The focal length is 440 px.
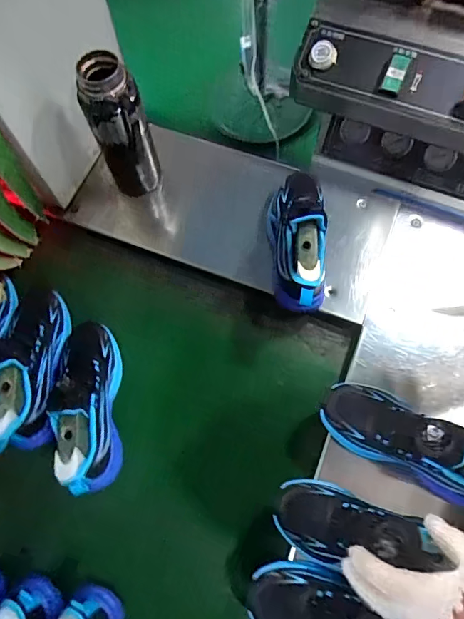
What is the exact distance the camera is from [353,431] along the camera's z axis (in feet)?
1.848

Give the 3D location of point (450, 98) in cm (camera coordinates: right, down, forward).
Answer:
(32.1, -31.0, 65.2)

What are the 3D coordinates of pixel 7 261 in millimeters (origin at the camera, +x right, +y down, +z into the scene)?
(-345, -74, 682)

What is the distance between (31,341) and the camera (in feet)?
2.012

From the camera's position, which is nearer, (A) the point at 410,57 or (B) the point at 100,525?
(A) the point at 410,57

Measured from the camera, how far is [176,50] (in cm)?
157.2

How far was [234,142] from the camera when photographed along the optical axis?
1682 mm

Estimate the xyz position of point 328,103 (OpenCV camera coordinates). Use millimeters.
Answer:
(149, -317, 683)

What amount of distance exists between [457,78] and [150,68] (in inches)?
51.88

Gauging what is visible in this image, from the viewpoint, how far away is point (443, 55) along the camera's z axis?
0.643 metres

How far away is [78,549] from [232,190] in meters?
0.664

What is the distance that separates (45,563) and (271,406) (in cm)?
39.0

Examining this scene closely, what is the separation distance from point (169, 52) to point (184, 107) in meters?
0.195

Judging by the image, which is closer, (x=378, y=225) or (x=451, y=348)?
(x=451, y=348)

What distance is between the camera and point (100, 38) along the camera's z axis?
2.314 ft

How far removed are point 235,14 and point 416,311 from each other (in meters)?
1.253

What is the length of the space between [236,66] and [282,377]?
1.316m

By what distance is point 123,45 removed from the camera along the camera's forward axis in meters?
1.614

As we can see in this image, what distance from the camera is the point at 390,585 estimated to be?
395 mm

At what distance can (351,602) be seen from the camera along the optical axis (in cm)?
47.2

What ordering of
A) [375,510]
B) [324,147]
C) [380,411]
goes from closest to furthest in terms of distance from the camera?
[375,510]
[380,411]
[324,147]

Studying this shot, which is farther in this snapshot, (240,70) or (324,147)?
(240,70)

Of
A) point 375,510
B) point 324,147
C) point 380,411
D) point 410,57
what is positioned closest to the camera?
point 375,510
